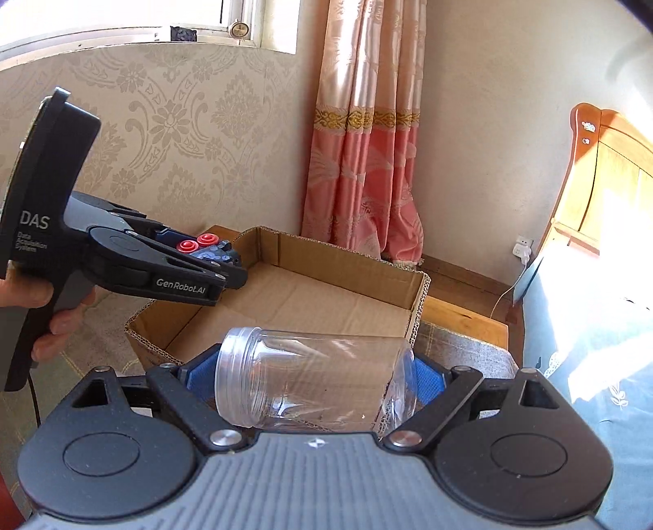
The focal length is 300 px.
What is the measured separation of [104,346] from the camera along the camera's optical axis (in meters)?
0.312

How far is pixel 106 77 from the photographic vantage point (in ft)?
0.849

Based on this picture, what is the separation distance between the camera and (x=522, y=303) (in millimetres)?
1064

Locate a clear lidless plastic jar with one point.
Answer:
(314, 387)

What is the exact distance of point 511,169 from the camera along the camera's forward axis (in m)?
1.055

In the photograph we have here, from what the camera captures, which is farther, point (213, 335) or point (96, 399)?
point (213, 335)

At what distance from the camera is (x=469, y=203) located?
1230 mm

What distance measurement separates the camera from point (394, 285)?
393mm

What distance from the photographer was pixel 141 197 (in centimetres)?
40.8

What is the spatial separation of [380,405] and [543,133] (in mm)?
1387

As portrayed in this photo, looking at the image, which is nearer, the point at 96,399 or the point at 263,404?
the point at 96,399

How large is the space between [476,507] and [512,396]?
44 millimetres

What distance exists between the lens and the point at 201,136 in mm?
475

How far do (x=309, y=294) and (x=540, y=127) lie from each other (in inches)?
49.29

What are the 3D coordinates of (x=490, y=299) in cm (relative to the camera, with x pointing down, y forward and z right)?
(9.7, 132.2, 86.6)

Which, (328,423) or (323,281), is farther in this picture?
(323,281)

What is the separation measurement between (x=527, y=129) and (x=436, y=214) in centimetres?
60.3

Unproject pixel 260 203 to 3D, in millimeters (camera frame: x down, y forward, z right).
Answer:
(-192, 747, -138)
